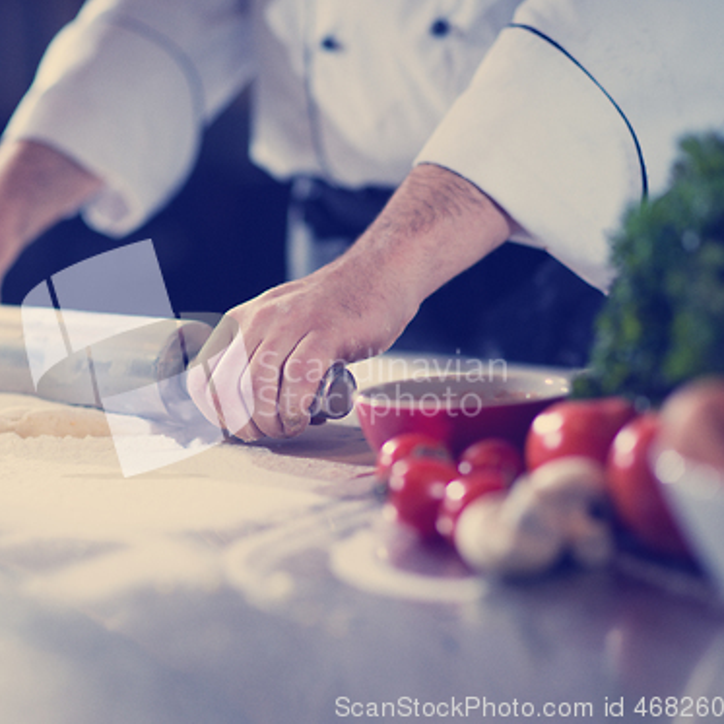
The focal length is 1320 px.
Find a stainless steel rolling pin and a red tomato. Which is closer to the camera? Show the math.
Stainless steel rolling pin: at (65, 362), depth ≈ 103.5 cm
Red tomato: at (641, 490), depth ≈ 66.3 cm
Depths: 66.3 < 103.5
Closer to the camera: red tomato
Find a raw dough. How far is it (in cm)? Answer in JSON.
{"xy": [8, 418], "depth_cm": 100.8}
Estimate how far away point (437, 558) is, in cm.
73.1
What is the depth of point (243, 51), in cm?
154.5
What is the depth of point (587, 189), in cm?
101.6
